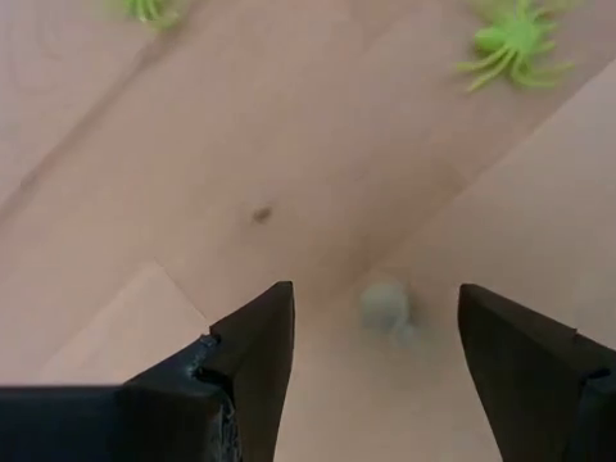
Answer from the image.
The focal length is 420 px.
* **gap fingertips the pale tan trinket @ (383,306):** 13 mm
